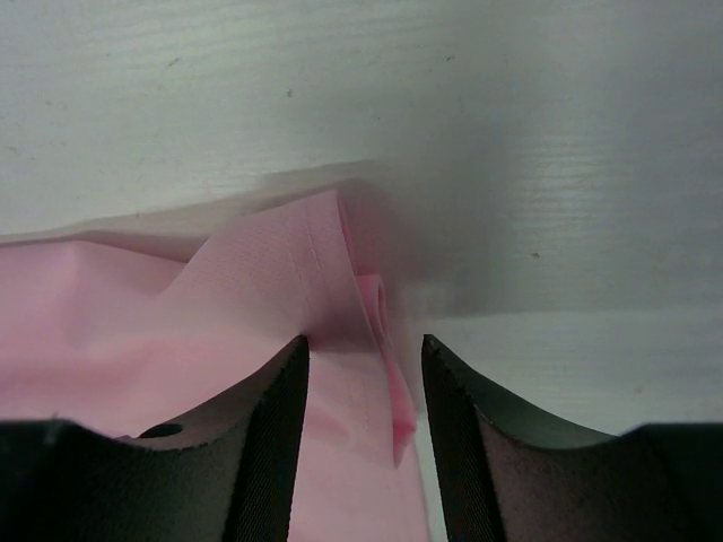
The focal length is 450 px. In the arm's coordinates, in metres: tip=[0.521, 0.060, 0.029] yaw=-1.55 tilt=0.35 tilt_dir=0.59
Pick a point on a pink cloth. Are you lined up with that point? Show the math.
Pink cloth: at (119, 339)
Where the gripper would land: (367, 327)
Error right in the picture ≈ -0.105 m
Error up in the picture ≈ -0.024 m
Picture right, in the arm's axes = (cos(yaw), sin(yaw)) = (cos(-1.55), sin(-1.55)) = (0.021, -1.000)
Picture up, in the arm's axes = (-sin(yaw), cos(yaw)) = (1.000, 0.021)
Move = error right * picture right + error up * picture up = -0.105 * (0.021, -1.000) + (-0.024) * (1.000, 0.021) = (-0.026, 0.104) m
New position = tip + move = (0.521, 0.060) + (-0.026, 0.104) = (0.495, 0.164) m
Distance to move = sqrt((-0.026)^2 + 0.104^2) = 0.107 m
Lined up (within 0.02 m)? 0.107 >= 0.02, so no
